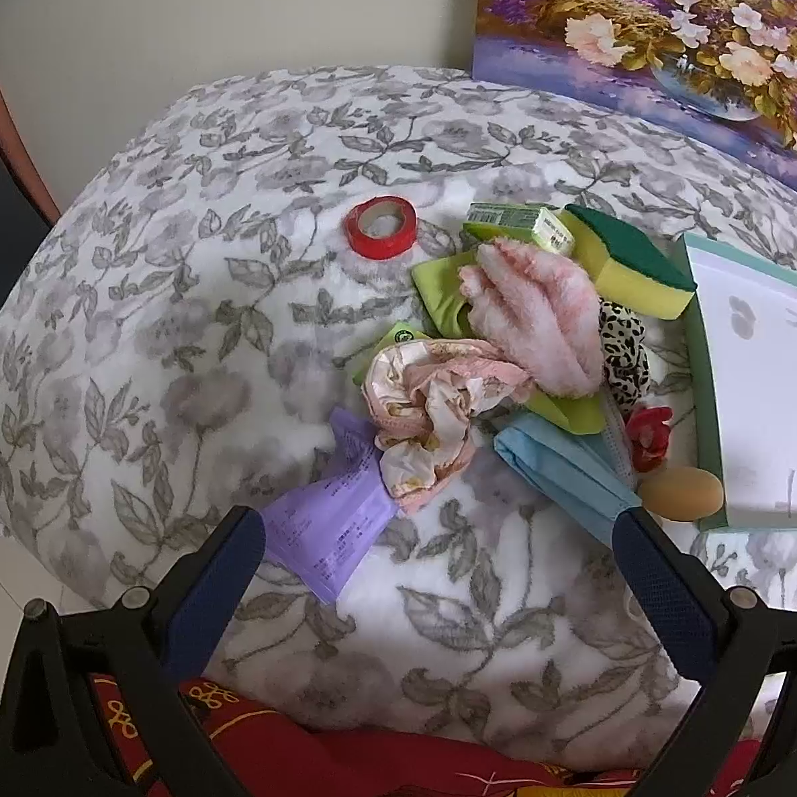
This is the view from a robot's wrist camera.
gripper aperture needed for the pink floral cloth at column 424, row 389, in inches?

I'd put it at 3 inches.

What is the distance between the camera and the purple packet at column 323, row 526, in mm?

It's about 195 millimeters away.

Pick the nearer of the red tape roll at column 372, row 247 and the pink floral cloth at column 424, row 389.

The pink floral cloth, it seems.

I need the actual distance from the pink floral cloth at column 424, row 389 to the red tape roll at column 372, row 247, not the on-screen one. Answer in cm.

Looks like 15 centimeters.

